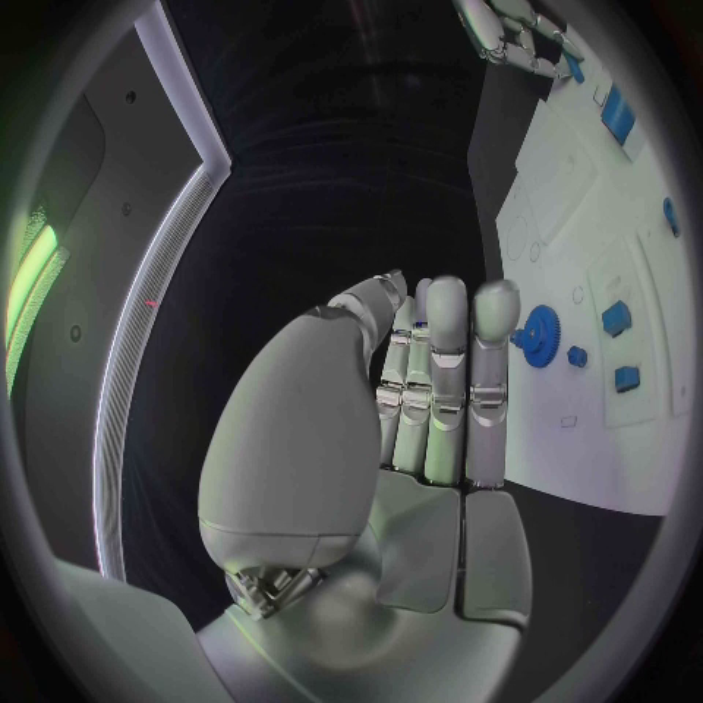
depth of the spot at pixel (x=422, y=264)
A. 672 mm
B. 1064 mm
C. 1686 mm
A
How far apart, point to point, are the spot at pixel (x=189, y=264) and the spot at pixel (x=422, y=264)?
A. 1437 mm
B. 750 mm
A
Tell me how far into the scene the spot at pixel (x=196, y=207) sits, measured from the camera.
A. 1157 mm
B. 600 mm
C. 161 mm
D. 311 mm
A
Could you estimate how far the spot at pixel (x=189, y=264) is from the camera?
A. 1036 mm
B. 721 mm
A
